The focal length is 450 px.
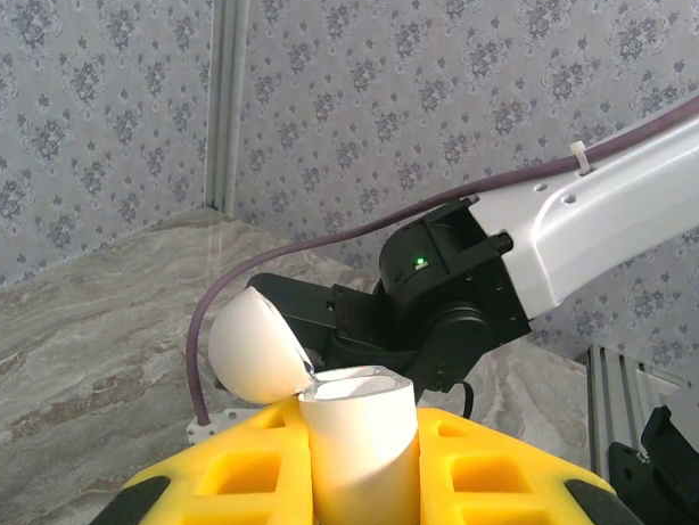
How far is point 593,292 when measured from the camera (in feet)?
2.221

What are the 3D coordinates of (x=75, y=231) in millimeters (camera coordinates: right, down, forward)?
(-392, -44, 644)

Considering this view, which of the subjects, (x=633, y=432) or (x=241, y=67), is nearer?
(x=633, y=432)

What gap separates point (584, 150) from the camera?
225 mm

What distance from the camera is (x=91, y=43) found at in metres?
0.567

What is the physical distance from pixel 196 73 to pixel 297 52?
172 millimetres

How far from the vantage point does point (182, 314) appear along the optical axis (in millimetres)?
576

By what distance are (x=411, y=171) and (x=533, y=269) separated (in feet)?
1.756

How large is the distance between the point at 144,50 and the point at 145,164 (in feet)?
0.553

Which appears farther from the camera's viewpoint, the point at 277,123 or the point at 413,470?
the point at 277,123

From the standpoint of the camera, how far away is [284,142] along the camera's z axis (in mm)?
807

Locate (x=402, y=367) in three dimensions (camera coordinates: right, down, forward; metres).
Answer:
(0.028, 0.054, 0.231)

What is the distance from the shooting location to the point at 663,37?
0.533 metres

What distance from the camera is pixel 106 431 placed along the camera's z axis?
1.366ft

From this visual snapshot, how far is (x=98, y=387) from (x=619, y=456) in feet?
1.891

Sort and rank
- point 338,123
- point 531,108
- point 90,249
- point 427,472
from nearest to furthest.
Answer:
point 427,472 → point 531,108 → point 90,249 → point 338,123

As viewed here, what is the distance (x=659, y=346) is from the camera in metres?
0.665

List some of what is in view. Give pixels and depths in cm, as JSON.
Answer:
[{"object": "metal post", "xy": [227, 95], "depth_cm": 79.6}, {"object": "open case", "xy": [354, 429], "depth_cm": 7.3}]
